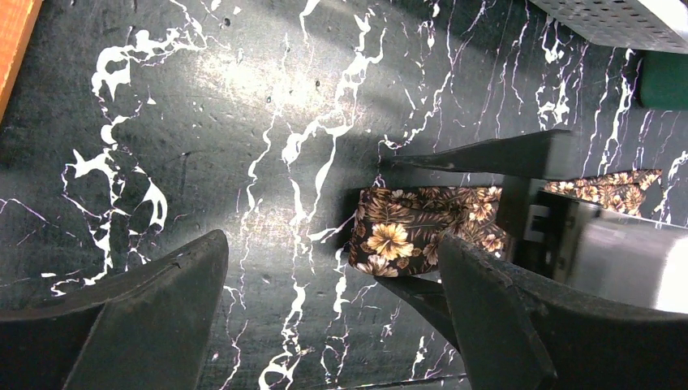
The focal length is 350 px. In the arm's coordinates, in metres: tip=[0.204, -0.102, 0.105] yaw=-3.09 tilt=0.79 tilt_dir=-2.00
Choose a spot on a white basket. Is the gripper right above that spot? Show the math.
White basket: pixel (643, 24)
Where the gripper would land: (274, 200)
Gap right in the image: about 0.260 m
Gap up in the image: about 0.121 m
Image right, in the arm's axes = (cos(yaw), sin(yaw)) = (cos(-3.09), sin(-3.09)) = (-0.999, -0.052)
Image up, in the arm's axes = (-sin(yaw), cos(yaw)) = (0.052, -0.999)
Move = gap right * image right + gap up * image up = 0.260 * (-0.999, -0.052) + 0.121 * (0.052, -0.999) = (-0.253, -0.134) m
New position = tip + move = (0.204, -0.102) + (-0.253, -0.134) = (-0.049, -0.236) m
Length of the move = sqrt((-0.253)^2 + (-0.134)^2) = 0.286 m
Lined up (within 0.02 m)? 0.286 >= 0.02, so no
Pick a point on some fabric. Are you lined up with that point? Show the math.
Fabric: pixel (407, 218)
Where the gripper would land: (274, 200)
Gap right in the image: about 0.074 m
Gap up in the image: about -0.010 m
Image right, in the arm's axes = (cos(yaw), sin(yaw)) = (cos(-3.09), sin(-3.09)) = (-0.999, -0.052)
Image up, in the arm's axes = (-sin(yaw), cos(yaw)) = (0.052, -0.999)
Move = gap right * image right + gap up * image up = 0.074 * (-0.999, -0.052) + (-0.010) * (0.052, -0.999) = (-0.074, 0.006) m
New position = tip + move = (0.204, -0.102) + (-0.074, 0.006) = (0.130, -0.096) m
Length of the move = sqrt((-0.074)^2 + 0.006^2) = 0.074 m
Lined up (within 0.02 m)? 0.074 >= 0.02, so no
